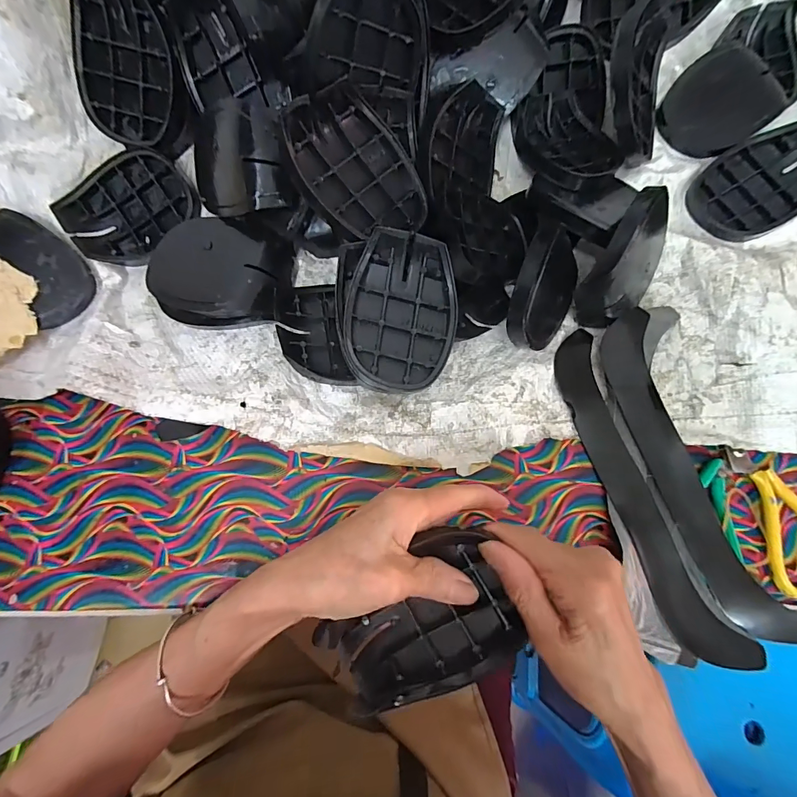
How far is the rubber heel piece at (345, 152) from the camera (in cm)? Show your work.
Endpoints: (320, 91), (416, 232)
Physical span ~ 14.0 cm
Apparent span = sqrt((416 - 320)**2 + (232 - 91)**2) = 171 px
Focal length ~ 390 px
Depth = focal length * physical span / apparent span = 390 * 14.0 / 171 = 31.9 cm
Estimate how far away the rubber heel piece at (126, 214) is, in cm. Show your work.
Endpoints: (78, 250), (180, 168)
Physical span ~ 12.2 cm
Apparent span = sqrt((180 - 78)**2 + (250 - 168)**2) = 131 px
Depth = focal length * physical span / apparent span = 390 * 12.2 / 131 = 36.3 cm
